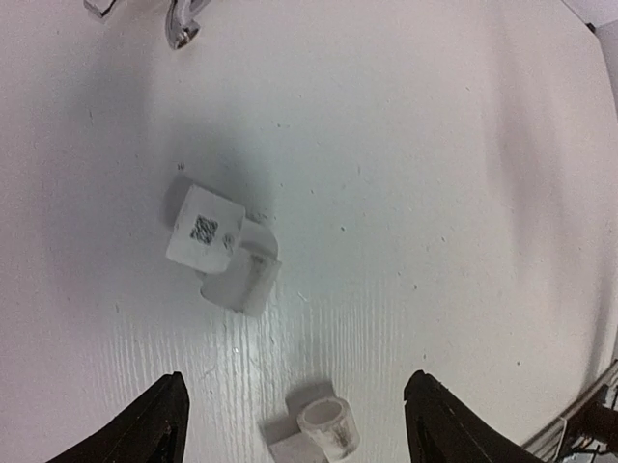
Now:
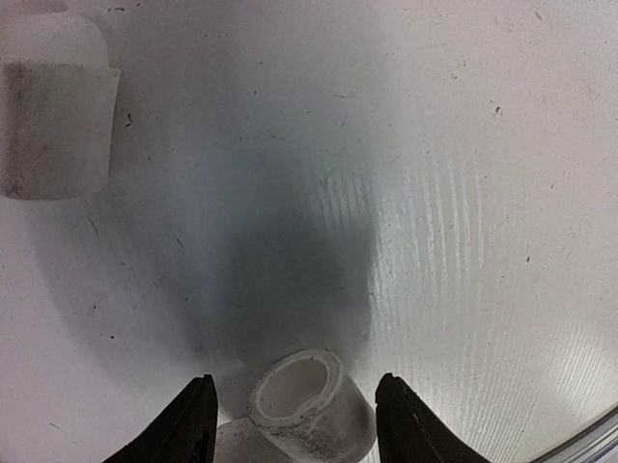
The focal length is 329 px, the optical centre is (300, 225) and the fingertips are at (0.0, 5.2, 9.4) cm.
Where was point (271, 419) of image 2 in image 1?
[313, 425]
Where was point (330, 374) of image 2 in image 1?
[342, 405]
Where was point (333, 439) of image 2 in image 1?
[347, 434]
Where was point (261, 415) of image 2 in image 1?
[307, 423]
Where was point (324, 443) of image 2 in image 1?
[344, 436]
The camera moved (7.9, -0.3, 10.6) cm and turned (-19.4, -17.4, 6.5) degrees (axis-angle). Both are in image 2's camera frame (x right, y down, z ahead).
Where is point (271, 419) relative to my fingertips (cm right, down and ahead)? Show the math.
In image 1: (313, 425)
Lens distortion: noticeable, but triangulation still works here
Corrected for the turn = (313, 425) rotated by (19.4, 17.4, -6.5) degrees = (425, 294)
Parallax in x = 425 - 271 = 154 px
Pixels from centre = 425 - 300 = 125 px
Depth = (focal length * move right - pixels from centre * move ahead) / parallax = (329 * 7.9 - 125 * 10.6) / 154 = (2599.1 - 1325) / 154 = 1274.1 / 154 = 8.3 cm
Right of the camera ≈ -0.8 cm
Down from the camera ≈ 5.6 cm
From the fingertips = (right, down, depth) - fingertips = (-0.8, 5.6, 8.3) - (0.0, 5.2, 9.4) = (-0.8, 0.4, -1.1) cm
Between the fingers? yes
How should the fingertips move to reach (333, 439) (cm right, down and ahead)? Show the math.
In image 1: (347, 434)
Lens distortion: too large to triangulate
Depth by eye ≈ 8.0 cm
Right of the camera ≈ 0.9 cm
Down from the camera ≈ 6.1 cm
From the fingertips = (right, down, depth) - fingertips = (0.9, 6.1, 8.0) - (0.0, 5.2, 9.4) = (0.9, 0.9, -1.4) cm
Between the fingers? yes
